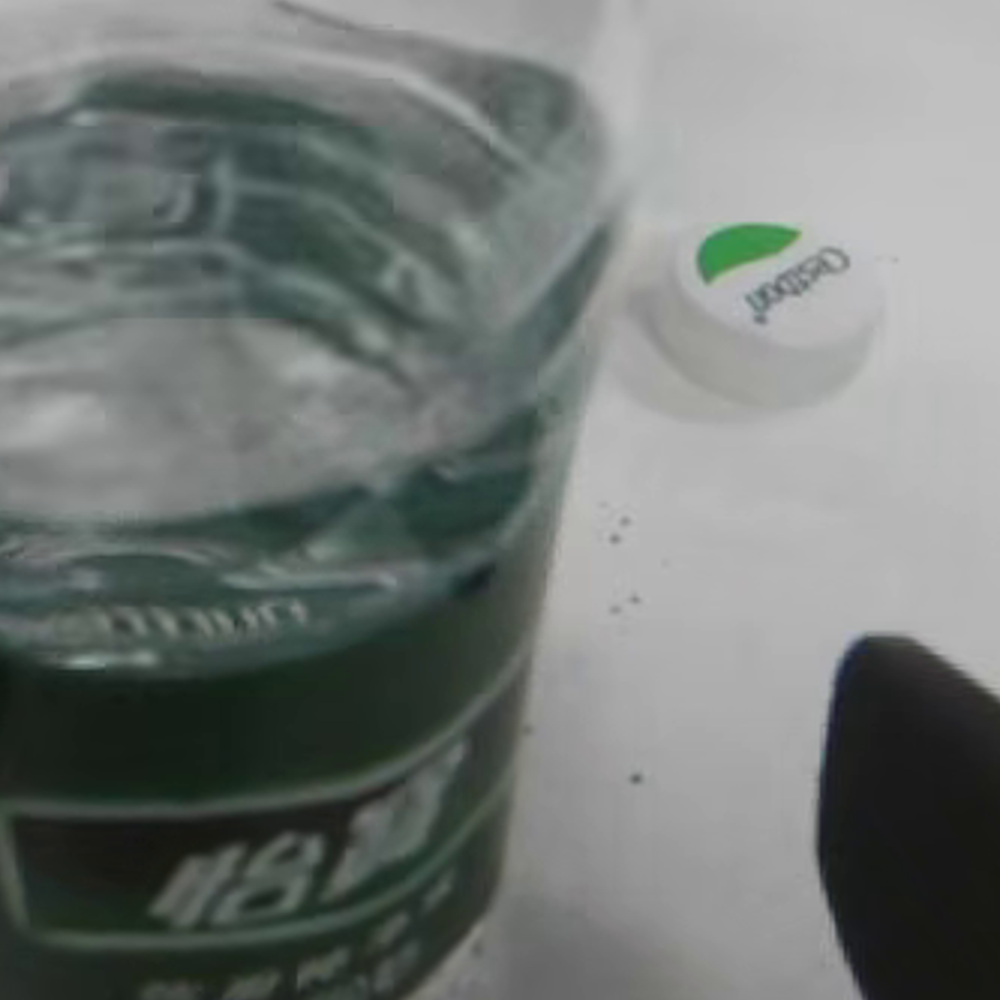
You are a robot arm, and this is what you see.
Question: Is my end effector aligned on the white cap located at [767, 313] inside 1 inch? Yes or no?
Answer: No

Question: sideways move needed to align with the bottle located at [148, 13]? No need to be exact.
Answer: Left by 3 centimeters

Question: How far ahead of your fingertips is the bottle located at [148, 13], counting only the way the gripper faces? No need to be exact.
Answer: ~20 centimeters

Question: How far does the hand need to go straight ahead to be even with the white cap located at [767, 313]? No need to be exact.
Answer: ~10 centimeters

